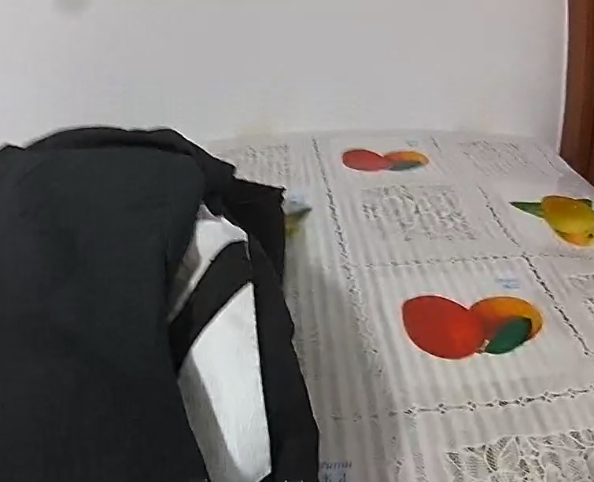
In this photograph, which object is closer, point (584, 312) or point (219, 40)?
point (584, 312)

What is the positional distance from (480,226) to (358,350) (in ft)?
0.55

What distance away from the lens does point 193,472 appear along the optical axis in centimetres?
12.8

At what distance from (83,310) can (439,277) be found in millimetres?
208

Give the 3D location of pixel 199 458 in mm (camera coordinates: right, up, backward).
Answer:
(-29, -64, -132)

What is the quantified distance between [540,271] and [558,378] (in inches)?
3.86

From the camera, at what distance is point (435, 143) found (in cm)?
47.9

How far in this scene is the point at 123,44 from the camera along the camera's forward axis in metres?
0.43

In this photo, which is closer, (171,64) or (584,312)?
(584,312)

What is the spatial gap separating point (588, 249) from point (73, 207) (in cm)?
34.8

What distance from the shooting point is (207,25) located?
16.83 inches

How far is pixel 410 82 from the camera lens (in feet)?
1.53

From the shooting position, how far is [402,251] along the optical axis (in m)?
0.32

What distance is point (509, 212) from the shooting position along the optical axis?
36.7 cm

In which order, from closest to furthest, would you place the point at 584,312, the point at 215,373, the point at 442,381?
the point at 215,373, the point at 442,381, the point at 584,312

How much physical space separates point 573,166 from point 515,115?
0.274ft

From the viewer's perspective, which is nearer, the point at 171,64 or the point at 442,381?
the point at 442,381

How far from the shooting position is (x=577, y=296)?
27.7 cm

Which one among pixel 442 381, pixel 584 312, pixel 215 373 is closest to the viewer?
pixel 215 373

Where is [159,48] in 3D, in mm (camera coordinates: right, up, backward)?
(-124, 194, -433)

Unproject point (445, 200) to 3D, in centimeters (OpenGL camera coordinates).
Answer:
(12.0, 3.7, -38.3)

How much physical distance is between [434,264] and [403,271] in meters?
0.02

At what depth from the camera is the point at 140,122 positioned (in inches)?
18.34
